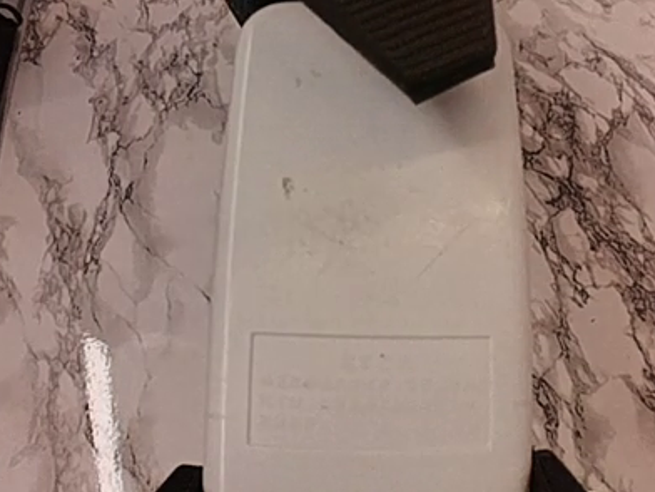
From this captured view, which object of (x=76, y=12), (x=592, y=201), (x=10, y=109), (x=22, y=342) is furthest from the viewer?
(x=76, y=12)

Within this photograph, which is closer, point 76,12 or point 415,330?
point 415,330

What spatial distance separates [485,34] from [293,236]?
44 millimetres

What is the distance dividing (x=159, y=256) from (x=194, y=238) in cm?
2.4

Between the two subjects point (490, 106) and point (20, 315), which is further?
point (20, 315)

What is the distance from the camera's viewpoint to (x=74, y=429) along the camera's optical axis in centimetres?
28.2

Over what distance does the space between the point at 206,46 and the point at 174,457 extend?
12.34 inches

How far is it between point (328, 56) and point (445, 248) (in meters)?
0.04

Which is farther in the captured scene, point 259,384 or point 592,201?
point 592,201

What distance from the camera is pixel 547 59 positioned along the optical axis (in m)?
0.42

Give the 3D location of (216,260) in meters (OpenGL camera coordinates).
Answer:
(-0.018, -0.002, -0.095)

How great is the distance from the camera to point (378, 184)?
0.10m

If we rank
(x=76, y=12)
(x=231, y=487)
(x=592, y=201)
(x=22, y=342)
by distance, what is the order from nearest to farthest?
(x=231, y=487) → (x=22, y=342) → (x=592, y=201) → (x=76, y=12)

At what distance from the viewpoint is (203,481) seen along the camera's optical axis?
88 millimetres

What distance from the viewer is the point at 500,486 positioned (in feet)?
0.27

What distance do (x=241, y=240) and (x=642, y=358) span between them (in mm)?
288

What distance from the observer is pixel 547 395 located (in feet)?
0.94

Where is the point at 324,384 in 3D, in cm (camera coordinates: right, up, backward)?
(0.0, -2.1, -8.8)

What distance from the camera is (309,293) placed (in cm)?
9.1

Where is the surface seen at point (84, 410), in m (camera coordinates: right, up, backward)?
(-0.132, -0.091, -0.287)

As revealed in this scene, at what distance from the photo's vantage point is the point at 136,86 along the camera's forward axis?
16.35 inches

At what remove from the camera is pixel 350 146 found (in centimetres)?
9.7

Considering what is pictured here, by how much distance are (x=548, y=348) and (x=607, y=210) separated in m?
0.11
